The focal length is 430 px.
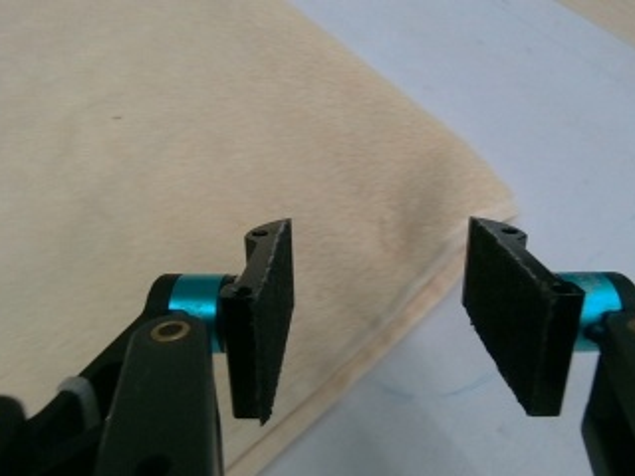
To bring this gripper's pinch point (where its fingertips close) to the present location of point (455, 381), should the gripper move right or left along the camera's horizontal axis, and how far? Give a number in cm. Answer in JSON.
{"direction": "right", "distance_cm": 3.3}

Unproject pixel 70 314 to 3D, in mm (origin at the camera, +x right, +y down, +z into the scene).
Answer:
(-87, 27, 155)

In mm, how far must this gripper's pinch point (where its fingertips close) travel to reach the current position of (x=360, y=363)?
49

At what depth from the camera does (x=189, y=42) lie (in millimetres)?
210

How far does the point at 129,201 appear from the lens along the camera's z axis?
0.570 ft

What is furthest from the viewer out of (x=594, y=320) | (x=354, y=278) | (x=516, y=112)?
(x=516, y=112)

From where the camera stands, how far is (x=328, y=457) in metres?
0.133

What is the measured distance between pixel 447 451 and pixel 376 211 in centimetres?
8.7

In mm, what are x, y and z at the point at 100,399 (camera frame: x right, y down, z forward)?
(-33, 25, 67)

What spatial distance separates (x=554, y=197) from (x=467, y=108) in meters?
0.054

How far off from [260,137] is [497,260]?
0.406ft

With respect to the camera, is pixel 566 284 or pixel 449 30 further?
pixel 449 30

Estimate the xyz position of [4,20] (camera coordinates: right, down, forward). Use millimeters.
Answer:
(-156, -109, 221)

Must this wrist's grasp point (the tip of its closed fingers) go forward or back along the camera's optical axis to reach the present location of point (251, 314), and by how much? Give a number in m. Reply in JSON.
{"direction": "back", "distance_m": 0.039}

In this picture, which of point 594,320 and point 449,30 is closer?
point 594,320

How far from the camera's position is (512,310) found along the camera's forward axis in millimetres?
81

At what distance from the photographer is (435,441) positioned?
0.134m

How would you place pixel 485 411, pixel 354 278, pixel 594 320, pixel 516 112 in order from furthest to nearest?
1. pixel 516 112
2. pixel 354 278
3. pixel 485 411
4. pixel 594 320

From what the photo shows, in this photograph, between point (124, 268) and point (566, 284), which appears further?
point (124, 268)

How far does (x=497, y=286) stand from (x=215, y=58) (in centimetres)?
17.4

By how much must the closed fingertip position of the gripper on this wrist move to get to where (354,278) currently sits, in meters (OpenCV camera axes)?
(0.000, 0.008, 0.046)

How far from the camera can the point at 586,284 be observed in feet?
0.244

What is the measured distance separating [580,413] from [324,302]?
91mm

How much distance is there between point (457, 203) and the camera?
17.0 cm

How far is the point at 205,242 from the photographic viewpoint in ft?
0.542

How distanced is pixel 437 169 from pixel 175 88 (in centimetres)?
12.3

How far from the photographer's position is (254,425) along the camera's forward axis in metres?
0.138
